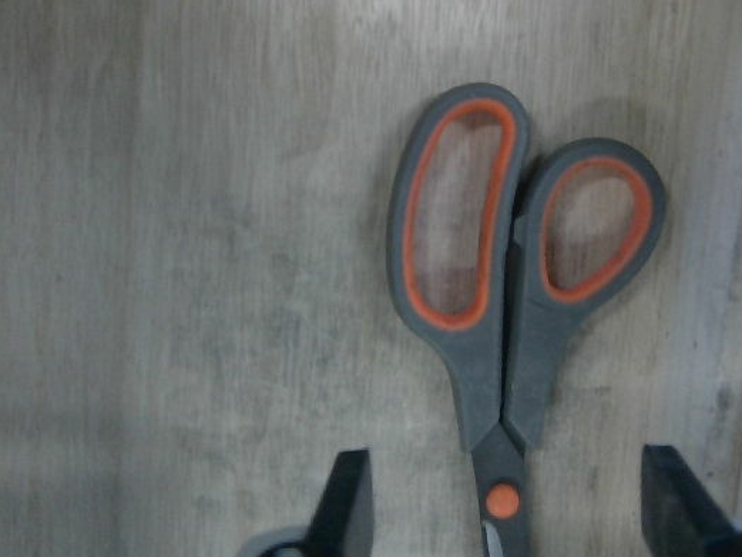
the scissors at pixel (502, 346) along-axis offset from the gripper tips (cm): 3.4
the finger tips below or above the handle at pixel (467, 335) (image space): below
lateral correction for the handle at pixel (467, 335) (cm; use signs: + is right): -0.9
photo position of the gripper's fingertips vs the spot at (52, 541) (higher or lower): higher
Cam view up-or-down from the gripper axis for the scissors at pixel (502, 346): up
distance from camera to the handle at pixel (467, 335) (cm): 18.6
